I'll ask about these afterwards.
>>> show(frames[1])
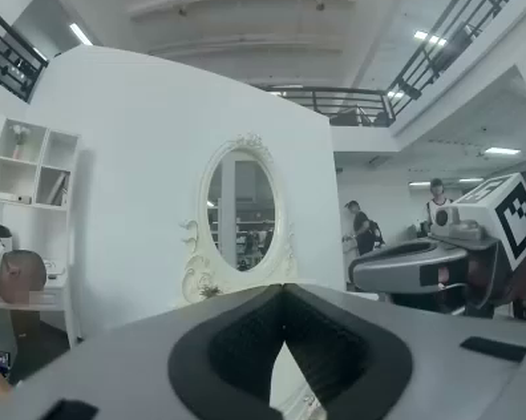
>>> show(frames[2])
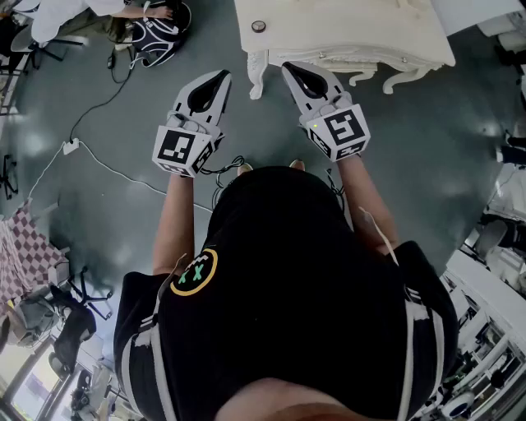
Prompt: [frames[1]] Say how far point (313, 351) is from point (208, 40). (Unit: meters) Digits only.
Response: 6.13

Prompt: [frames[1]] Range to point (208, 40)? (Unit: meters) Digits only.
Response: 4.07

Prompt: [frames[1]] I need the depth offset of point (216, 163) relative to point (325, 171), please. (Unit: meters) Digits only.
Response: -0.65

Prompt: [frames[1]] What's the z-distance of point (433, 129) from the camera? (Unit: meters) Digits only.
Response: 2.40

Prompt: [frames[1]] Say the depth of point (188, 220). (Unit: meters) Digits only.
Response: 0.73

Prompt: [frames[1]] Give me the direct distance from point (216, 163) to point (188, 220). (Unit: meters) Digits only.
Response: 0.26

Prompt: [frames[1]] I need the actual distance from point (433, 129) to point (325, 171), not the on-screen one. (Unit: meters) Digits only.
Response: 2.59

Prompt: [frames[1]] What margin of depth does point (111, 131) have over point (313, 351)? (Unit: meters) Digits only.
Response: 1.43

